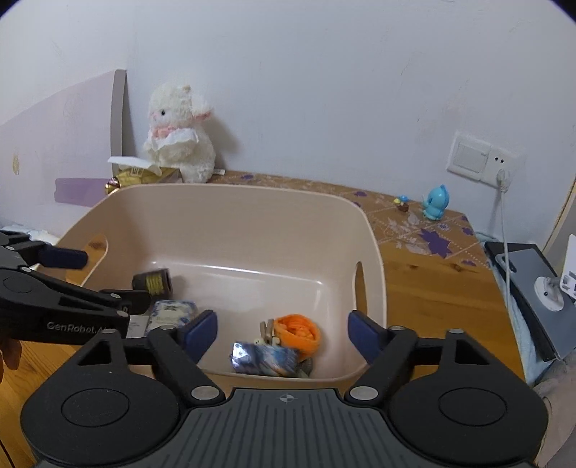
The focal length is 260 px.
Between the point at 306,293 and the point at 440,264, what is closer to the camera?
the point at 306,293

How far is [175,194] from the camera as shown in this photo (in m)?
0.295

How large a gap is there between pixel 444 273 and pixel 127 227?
462 mm

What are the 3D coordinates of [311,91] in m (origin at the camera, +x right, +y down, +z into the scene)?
(0.051, -0.323, 0.467)

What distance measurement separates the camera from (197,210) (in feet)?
1.004

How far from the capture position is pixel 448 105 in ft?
1.327

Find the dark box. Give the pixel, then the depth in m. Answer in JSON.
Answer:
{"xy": [153, 283], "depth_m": 0.272}

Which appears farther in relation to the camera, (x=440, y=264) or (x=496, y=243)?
(x=496, y=243)

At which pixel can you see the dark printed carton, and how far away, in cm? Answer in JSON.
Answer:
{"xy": [265, 358], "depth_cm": 20.5}

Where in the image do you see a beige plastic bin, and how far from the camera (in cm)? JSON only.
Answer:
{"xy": [234, 202], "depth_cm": 29.5}

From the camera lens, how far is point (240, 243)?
327 mm

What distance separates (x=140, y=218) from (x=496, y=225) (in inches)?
29.30

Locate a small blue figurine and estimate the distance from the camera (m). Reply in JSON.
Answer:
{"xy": [436, 202], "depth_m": 0.463}

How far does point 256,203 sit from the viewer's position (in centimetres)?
29.4

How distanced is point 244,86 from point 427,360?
22.87 inches

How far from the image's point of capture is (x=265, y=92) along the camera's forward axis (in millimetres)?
488

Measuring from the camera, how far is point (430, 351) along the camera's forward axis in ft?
0.258

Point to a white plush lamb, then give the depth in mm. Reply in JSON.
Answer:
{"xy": [180, 133], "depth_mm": 464}

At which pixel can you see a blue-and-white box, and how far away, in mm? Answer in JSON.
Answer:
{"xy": [173, 313], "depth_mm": 263}

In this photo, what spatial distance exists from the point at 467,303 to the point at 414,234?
16.6 centimetres

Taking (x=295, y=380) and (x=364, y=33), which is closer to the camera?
(x=295, y=380)

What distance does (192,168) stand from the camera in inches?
20.07

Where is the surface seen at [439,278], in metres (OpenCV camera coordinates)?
(0.231, 0.038, 0.357)
